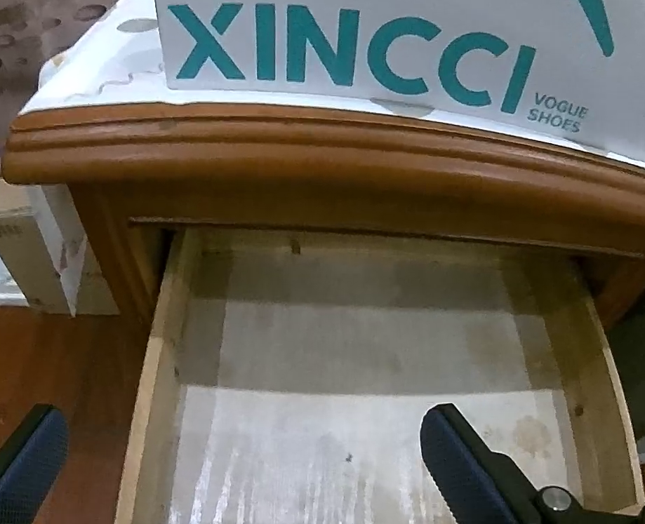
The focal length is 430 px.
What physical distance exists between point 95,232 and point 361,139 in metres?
0.170

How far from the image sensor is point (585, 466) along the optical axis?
288mm

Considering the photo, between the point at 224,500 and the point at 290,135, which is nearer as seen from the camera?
the point at 290,135

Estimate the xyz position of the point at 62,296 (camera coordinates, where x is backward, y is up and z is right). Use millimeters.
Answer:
(-582, -51, -400)

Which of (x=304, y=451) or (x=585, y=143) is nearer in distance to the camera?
(x=585, y=143)

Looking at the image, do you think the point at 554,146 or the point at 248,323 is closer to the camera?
the point at 554,146

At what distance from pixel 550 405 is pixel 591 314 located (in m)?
0.086

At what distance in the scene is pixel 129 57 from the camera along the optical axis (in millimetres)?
205

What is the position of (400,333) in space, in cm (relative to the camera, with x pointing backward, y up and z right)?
(-36.7, -6.1, 6.8)

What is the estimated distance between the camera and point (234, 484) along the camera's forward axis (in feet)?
0.881

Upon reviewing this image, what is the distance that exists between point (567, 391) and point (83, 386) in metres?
0.616

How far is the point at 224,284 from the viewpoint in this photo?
0.377 meters

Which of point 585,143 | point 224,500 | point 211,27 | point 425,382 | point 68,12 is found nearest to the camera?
point 211,27

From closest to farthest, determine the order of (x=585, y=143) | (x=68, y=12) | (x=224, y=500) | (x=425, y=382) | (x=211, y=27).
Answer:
1. (x=211, y=27)
2. (x=585, y=143)
3. (x=224, y=500)
4. (x=425, y=382)
5. (x=68, y=12)

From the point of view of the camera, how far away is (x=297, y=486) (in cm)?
27.4

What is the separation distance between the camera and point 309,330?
0.358m

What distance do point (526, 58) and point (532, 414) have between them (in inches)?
11.30

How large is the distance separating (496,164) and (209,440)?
0.257 meters

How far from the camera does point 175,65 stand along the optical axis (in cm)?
17.1

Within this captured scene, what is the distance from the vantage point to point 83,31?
43.8 cm

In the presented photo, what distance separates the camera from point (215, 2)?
0.149 metres

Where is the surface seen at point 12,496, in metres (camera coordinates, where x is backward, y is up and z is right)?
(-0.061, -0.048, -0.061)

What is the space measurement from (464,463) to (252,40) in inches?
6.62
